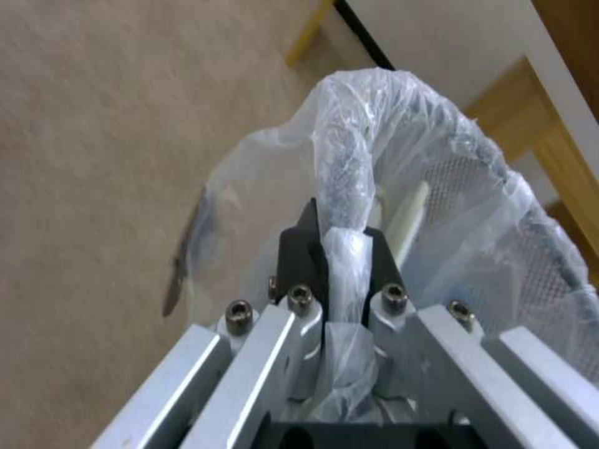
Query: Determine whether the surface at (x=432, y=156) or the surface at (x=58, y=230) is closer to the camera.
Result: It's the surface at (x=432, y=156).
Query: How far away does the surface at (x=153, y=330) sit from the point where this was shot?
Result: 16.6 in, roughly.
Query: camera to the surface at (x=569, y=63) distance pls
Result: About 41.3 in.
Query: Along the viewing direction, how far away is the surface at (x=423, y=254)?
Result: Roughly 8.3 in.
